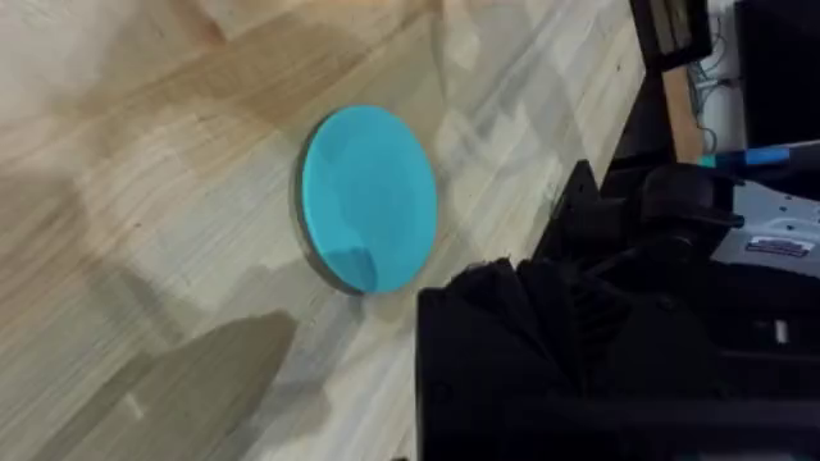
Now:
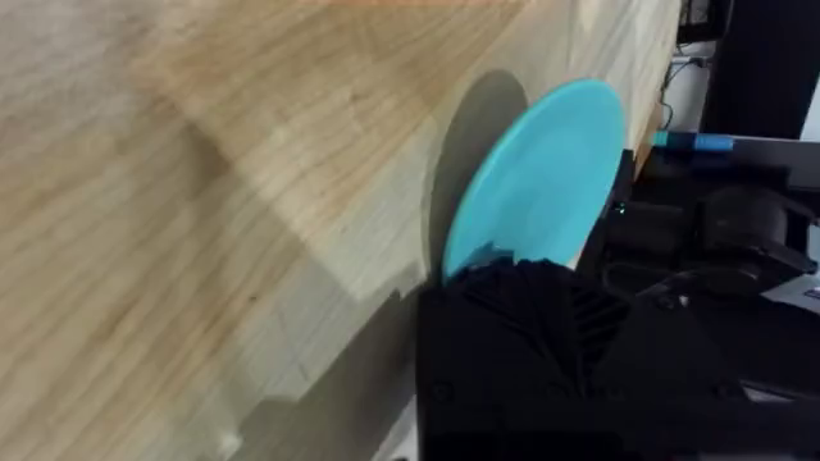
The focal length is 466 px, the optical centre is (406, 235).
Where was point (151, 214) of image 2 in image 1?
[67, 172]
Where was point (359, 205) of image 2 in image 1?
[218, 181]
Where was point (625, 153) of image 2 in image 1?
[580, 163]
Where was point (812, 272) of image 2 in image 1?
[740, 225]
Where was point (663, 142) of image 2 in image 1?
[710, 164]
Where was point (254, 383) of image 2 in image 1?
[145, 276]
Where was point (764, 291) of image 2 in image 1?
[711, 254]
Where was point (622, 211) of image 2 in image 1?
[572, 210]
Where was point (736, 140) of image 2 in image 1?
[791, 149]
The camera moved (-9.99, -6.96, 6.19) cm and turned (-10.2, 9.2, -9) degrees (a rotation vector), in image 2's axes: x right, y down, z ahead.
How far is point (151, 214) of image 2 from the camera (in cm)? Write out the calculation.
Match in image 1: (67, 172)
Lens distortion: small
Without the rotation = (67, 172) rotated by (10.2, -9.2, 9) degrees = (-64, -4)
Shift in y = -4 - 214 = -218 px
Pixels from centre = -4 - 235 = -239 px
Depth = (focal length * move down - pixels from centre * move ahead) / shift = (466 * (-6.96) - (-239) * 6.19) / (-218) = (-3243.36 - (-1479.41)) / (-218) = -1763.95 / (-218) = 8.1 cm
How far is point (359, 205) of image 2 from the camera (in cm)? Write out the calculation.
Match in image 1: (218, 181)
Lens distortion: small
Without the rotation = (218, 181) rotated by (10.2, -9.2, 9) degrees = (133, 46)
Shift in x = 133 - 359 = -226 px
Pixels from centre = 133 - 406 = -273 px
Depth = (focal length * move right - pixels from centre * move ahead) / shift = (466 * (-9.99) - (-273) * 6.19) / (-226) = (-4655.34 - (-1689.87)) / (-226) = -2965.47 / (-226) = 13.1 cm
